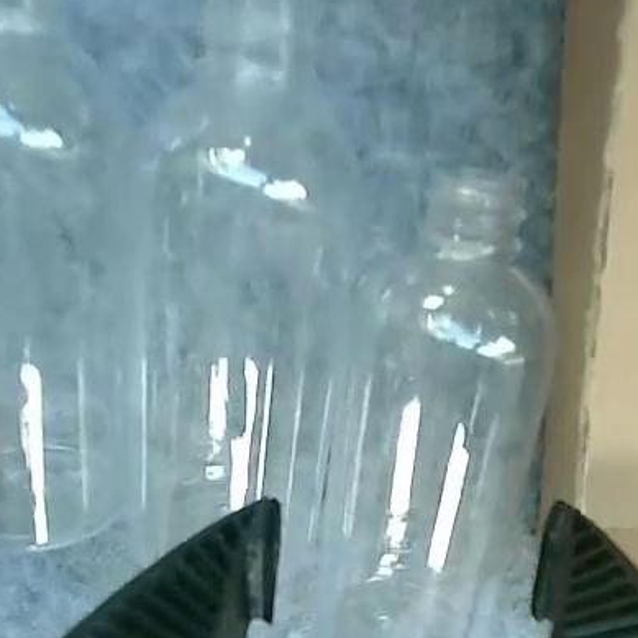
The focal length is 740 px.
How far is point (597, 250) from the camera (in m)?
0.14
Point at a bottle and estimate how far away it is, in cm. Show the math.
Position in the image: (451, 355)
Edge pixels: (343, 420), (534, 452)
Apparent size = sqrt((534 - 343)**2 + (452 - 420)**2) = 194 px
Actual size ~ 4.7 cm
Depth = focal length * actual size / apparent size = 740 * 4.7 / 194 = 17.9 cm
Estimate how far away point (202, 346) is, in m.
0.17
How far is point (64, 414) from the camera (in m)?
0.18
